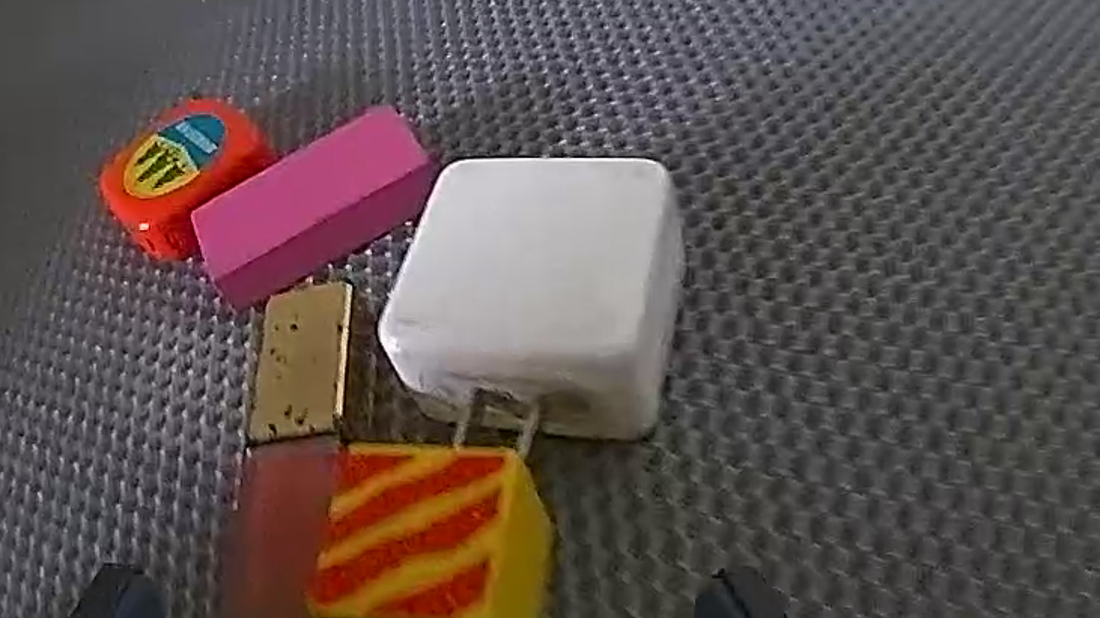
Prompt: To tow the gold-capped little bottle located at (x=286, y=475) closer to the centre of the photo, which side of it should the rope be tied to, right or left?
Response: right

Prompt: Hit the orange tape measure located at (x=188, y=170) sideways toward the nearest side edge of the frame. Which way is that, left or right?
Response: left

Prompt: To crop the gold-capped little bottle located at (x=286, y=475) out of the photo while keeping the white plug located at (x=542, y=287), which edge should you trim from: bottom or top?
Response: bottom

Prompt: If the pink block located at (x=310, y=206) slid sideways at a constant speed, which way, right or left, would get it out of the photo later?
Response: right

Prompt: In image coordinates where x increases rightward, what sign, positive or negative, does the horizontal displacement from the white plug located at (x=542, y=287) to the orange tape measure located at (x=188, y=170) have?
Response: negative

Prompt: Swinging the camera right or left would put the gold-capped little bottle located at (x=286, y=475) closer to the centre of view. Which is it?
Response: left

